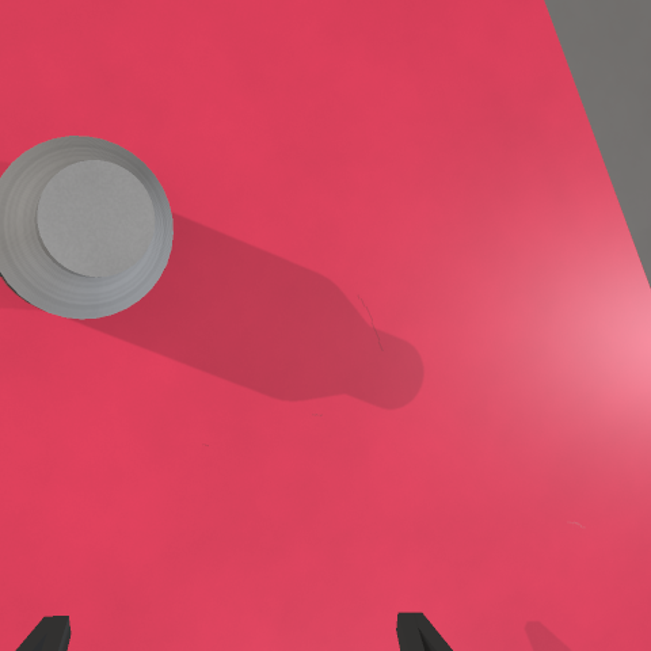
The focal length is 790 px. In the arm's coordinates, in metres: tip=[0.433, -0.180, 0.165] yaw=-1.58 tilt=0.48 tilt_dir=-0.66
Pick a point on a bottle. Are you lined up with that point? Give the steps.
Bottle: pixel (79, 227)
Spot straight below the gripper: (102, 437)
Gap right in the picture ~ -0.019 m
Gap up in the picture ~ 0.076 m
Picture right, in the arm's axes = (cos(yaw), sin(yaw)) = (cos(-1.58), sin(-1.58)) = (-0.009, -1.000)
Picture up, in the arm's axes = (-sin(yaw), cos(yaw)) = (1.000, -0.009)
Move = gap right * picture right + gap up * picture up = -0.019 * (-0.009, -1.000) + 0.076 * (1.000, -0.009) = (0.076, 0.018) m
New position = tip + move = (0.433, -0.180) + (0.076, 0.018) = (0.509, -0.162) m
Length of the move = sqrt(0.076**2 + 0.018**2) = 0.078 m
Lined up (within 0.02 m)? 0.078 >= 0.02, so no
